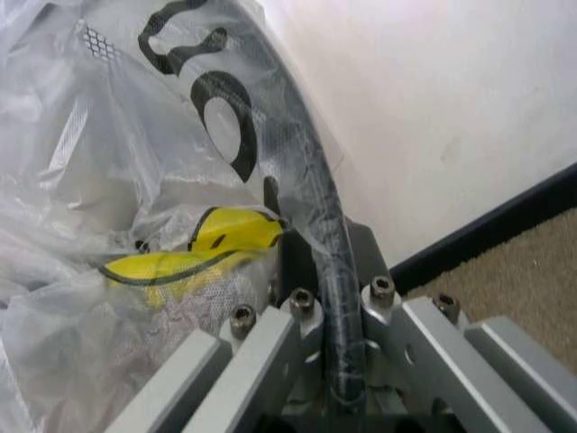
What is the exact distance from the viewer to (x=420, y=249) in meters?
0.441

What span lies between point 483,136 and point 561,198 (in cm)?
13.7

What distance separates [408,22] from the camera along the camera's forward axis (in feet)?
1.090

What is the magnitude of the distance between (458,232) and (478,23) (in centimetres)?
20.8

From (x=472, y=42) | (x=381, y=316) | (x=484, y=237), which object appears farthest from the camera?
(x=484, y=237)

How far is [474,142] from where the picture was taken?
38.1cm

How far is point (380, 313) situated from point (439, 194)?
375 mm

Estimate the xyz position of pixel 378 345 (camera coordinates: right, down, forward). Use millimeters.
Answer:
(29, 29, 90)

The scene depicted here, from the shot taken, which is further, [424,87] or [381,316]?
[424,87]

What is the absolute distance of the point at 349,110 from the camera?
0.371 meters

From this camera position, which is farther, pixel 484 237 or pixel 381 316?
pixel 484 237

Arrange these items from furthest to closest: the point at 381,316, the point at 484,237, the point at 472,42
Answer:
the point at 484,237
the point at 472,42
the point at 381,316

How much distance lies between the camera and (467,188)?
15.92 inches

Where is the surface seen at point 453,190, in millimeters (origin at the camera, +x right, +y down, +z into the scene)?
(234, -28, 406)

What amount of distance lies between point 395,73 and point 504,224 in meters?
0.234

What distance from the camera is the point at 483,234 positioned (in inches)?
16.61

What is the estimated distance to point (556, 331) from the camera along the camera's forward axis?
0.342 meters

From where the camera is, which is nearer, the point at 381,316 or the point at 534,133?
the point at 381,316

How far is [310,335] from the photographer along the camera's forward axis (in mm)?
86

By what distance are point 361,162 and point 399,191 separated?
0.216ft

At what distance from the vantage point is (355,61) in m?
0.350

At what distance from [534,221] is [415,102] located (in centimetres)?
22.4

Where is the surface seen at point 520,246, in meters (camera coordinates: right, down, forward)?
(0.336, 0.031, 0.415)
